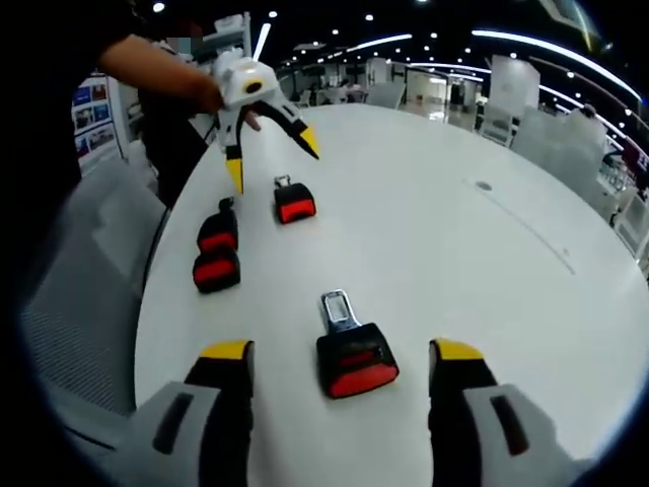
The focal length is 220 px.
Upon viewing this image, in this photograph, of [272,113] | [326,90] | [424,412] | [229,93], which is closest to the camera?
[424,412]

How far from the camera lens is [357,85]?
14.665 ft

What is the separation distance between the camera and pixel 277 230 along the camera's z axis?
0.888ft

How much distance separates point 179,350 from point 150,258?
0.20 metres

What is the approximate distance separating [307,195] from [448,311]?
212mm

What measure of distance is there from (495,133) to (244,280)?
3.18m

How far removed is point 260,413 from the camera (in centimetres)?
11.8

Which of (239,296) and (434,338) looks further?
(239,296)

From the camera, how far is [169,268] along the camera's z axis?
0.23 metres

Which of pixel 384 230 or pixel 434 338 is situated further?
pixel 384 230

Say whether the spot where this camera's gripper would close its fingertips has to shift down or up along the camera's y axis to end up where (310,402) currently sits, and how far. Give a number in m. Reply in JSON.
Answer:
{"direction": "down", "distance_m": 0.050}

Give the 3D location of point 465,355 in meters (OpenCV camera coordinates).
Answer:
(0.063, 0.050, 0.078)

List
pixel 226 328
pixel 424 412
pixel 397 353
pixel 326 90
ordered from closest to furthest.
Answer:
pixel 424 412 < pixel 397 353 < pixel 226 328 < pixel 326 90

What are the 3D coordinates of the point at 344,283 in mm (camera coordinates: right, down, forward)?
(12, 33, 205)

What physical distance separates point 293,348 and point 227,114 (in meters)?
0.30

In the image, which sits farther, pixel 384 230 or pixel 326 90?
pixel 326 90

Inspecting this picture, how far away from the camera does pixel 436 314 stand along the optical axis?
0.565 ft

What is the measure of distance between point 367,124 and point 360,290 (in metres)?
0.79

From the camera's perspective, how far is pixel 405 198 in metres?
0.31

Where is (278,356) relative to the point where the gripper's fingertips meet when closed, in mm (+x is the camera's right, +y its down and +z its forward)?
(-47, 25, 28)

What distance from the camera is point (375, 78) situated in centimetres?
459.6

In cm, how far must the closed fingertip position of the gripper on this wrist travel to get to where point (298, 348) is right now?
5.0

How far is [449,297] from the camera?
0.18 meters

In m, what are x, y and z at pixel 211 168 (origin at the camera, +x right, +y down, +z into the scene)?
(-0.339, -0.225, 0.504)

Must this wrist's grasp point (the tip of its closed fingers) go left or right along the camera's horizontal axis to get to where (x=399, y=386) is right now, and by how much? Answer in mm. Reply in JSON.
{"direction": "right", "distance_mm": 46}

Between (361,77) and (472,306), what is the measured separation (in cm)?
672.1

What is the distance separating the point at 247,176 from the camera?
1.386ft
